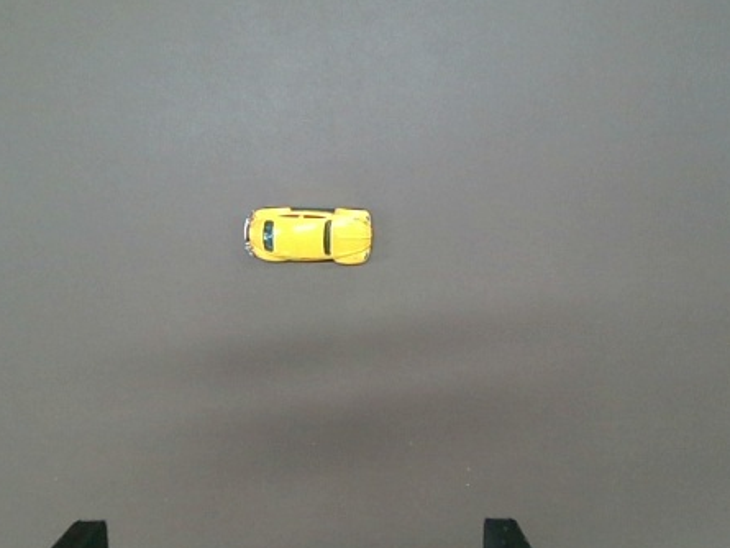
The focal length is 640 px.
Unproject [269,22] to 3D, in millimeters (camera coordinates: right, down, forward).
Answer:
(-80, -211, 534)

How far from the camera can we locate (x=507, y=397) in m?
0.592

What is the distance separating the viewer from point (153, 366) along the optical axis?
1.876 feet

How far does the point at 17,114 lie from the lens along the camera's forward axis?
534mm

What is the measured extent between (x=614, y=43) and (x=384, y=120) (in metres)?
0.205

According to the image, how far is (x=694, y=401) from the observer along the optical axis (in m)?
0.600

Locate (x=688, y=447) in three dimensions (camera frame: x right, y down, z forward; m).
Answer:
(0.305, 0.164, 0.606)

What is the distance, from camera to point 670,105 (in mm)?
560

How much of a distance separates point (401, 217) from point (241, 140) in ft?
0.503

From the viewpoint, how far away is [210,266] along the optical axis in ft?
1.844

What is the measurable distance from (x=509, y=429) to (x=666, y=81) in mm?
336

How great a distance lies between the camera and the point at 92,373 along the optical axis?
1.870ft

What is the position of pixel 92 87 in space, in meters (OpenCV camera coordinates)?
(-0.232, -0.159, 0.534)

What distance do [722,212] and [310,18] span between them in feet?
1.307

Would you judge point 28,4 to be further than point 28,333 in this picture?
No

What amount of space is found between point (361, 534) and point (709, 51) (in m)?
0.532

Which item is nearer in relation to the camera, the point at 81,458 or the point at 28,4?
the point at 28,4

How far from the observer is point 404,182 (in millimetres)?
559

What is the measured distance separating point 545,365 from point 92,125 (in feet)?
1.493

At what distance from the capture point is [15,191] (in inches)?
21.39

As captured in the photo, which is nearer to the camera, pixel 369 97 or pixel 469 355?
pixel 369 97
